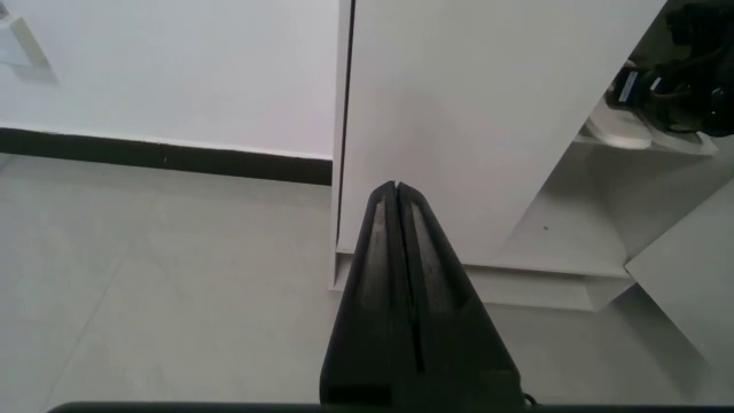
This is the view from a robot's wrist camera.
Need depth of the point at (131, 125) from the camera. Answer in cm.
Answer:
Roughly 76.4 centimetres
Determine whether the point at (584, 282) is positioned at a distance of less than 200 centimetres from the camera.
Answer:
Yes
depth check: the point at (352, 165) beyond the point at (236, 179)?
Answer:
No
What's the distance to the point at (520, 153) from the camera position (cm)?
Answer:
Roughly 43.4 centimetres
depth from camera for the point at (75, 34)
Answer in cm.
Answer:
Roughly 63.6 centimetres
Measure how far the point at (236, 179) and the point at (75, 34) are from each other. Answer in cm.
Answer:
Roughly 37.1 centimetres
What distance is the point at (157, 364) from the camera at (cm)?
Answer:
Roughly 60.2 centimetres
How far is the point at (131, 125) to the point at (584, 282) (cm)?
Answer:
Roughly 97.9 centimetres
